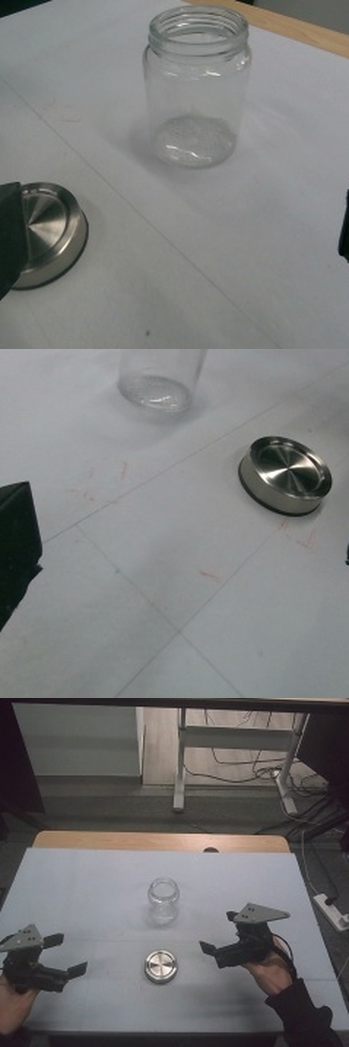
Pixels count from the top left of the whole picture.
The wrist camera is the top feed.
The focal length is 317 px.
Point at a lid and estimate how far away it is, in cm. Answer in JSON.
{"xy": [45, 232], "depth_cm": 20.5}
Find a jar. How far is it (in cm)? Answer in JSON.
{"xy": [197, 86], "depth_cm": 21.1}
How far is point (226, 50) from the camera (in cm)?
19.9
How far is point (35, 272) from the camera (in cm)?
18.9
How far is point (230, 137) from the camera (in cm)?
25.2
